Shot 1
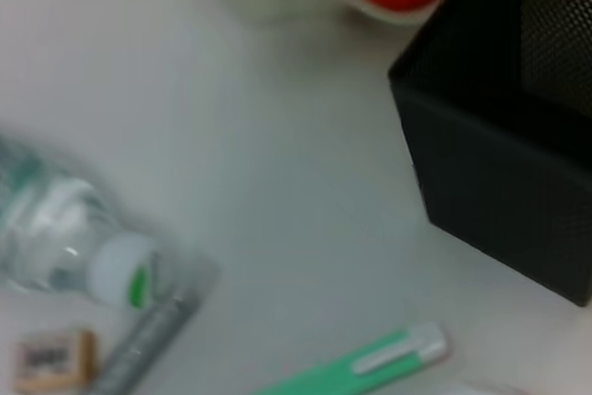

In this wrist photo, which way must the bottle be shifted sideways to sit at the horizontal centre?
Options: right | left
right

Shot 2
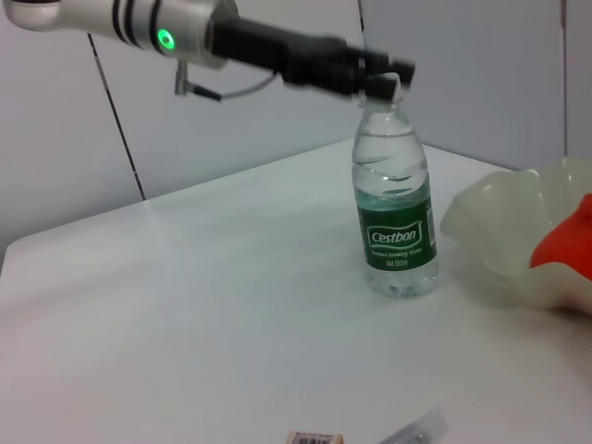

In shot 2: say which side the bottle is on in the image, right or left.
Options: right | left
right

